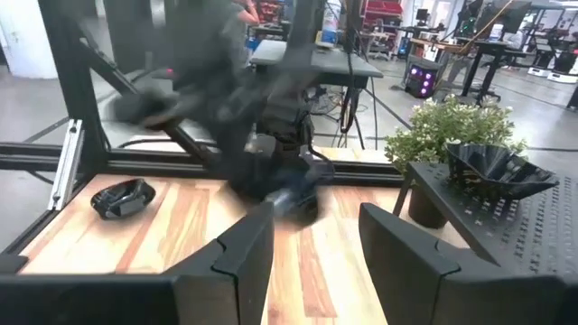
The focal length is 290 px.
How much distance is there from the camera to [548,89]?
4.46 meters

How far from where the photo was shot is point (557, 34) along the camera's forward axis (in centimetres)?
411.5

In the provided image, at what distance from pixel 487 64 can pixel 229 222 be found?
16.122 feet

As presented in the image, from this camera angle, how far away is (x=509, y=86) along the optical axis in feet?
15.45

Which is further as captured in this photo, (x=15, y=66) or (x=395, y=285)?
(x=15, y=66)

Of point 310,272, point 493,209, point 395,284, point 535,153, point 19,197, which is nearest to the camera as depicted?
point 395,284

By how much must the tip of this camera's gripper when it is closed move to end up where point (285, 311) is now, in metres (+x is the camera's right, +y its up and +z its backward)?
(-0.016, -0.156, -0.238)

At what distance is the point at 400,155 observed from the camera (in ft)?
1.53

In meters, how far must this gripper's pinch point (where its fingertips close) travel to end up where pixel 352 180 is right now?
0.53

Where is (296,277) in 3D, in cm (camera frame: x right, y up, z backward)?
(0.9, -15.2, -39.3)

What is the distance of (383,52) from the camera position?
439.5cm

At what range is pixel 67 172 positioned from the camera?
476mm

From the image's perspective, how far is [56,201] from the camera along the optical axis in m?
0.46

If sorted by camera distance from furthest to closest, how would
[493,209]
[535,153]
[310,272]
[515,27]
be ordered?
[515,27] → [535,153] → [310,272] → [493,209]

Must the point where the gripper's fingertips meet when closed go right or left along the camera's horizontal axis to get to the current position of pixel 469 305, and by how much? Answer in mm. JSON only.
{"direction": "right", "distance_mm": 21}

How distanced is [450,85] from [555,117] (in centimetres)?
170.3

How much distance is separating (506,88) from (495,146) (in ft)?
18.27

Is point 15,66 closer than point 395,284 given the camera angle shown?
No

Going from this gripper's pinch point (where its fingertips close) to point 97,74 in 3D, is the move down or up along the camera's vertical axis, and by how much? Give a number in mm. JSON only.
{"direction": "up", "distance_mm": 157}

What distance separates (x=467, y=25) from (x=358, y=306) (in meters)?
4.80

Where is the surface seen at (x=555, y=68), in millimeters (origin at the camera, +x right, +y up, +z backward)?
(3875, 1396, -4267)

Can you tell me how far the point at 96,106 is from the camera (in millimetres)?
472

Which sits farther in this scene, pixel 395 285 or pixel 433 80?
pixel 433 80

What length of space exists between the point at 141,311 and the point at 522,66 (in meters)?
5.85

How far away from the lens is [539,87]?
14.823 ft

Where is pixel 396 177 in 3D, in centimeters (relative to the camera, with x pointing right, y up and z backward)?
(23.5, -3.0, -65.4)

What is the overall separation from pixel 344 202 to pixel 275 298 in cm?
25.2
